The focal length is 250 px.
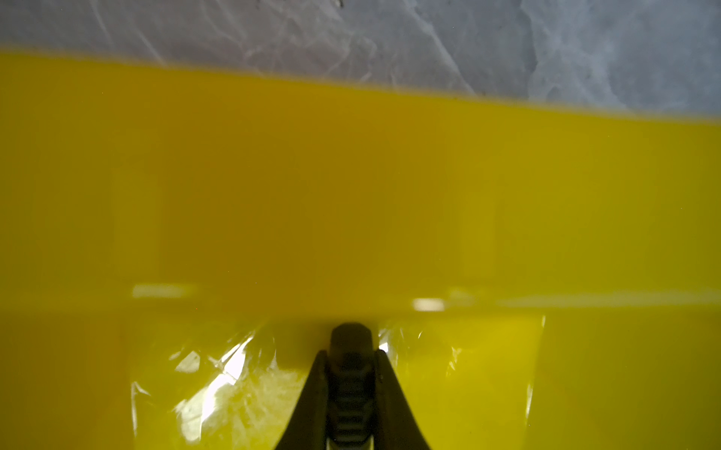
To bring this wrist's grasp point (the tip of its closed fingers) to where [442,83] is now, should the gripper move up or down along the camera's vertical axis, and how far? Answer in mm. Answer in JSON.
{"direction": "up", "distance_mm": 96}

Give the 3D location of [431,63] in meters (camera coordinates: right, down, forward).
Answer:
(0.027, -0.051, 0.086)

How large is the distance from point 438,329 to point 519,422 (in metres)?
0.06

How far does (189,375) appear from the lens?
0.307 feet

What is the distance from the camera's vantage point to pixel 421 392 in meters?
0.10

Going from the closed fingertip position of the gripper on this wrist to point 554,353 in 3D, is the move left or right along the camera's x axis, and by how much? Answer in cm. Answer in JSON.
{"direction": "right", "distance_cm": 7.9}

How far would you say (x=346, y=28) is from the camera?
82 mm

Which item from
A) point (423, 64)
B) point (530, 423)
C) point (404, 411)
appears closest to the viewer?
point (404, 411)

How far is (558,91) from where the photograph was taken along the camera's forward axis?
0.303ft

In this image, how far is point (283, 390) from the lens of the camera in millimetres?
99

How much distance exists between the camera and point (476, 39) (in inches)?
3.42

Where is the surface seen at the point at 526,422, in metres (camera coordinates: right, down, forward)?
(0.076, 0.083, 0.111)

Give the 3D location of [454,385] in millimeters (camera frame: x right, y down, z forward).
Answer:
(43, 65, 106)

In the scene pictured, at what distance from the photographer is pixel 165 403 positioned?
0.09 metres

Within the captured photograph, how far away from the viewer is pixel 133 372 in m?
0.09

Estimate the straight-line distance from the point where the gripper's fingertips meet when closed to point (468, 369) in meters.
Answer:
0.05

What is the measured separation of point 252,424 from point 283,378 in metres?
0.02

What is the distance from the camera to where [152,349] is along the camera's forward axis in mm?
90

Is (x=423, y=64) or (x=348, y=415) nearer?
(x=348, y=415)

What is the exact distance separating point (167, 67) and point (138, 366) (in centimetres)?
9.6

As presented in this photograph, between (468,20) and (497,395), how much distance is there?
0.451 feet

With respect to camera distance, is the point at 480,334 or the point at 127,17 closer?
the point at 127,17

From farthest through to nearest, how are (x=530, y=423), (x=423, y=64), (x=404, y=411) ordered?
1. (x=530, y=423)
2. (x=423, y=64)
3. (x=404, y=411)

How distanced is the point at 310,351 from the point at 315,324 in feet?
0.04

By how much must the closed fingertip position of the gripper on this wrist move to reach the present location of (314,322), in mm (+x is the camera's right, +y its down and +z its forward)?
(-14, -15, 2)

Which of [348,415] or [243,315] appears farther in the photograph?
[243,315]

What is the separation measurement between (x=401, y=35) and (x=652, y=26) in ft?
0.31
